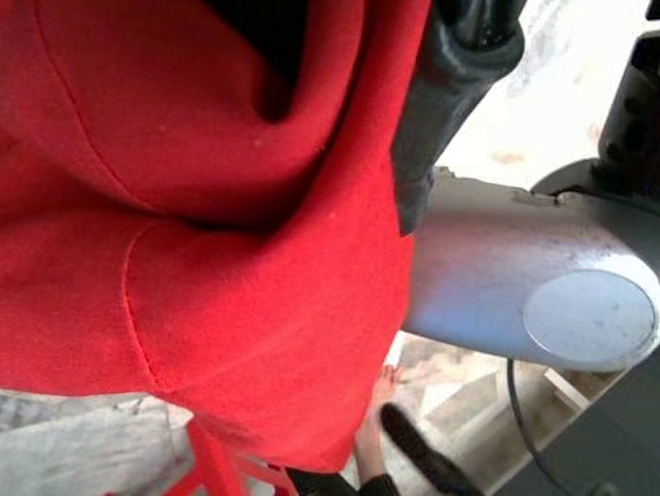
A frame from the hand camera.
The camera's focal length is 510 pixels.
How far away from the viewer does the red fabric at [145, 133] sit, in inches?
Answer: 2.3 in
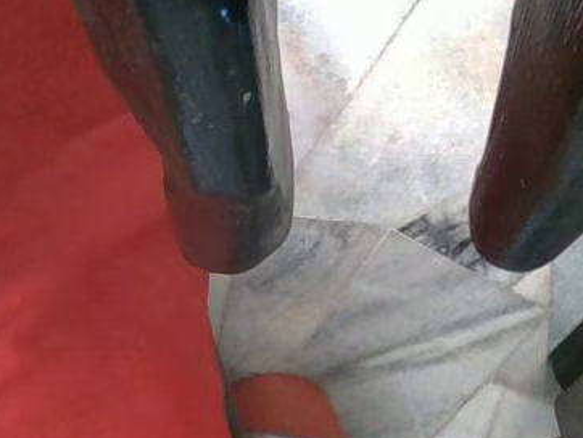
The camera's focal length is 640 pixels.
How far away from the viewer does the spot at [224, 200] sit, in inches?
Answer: 3.0 in
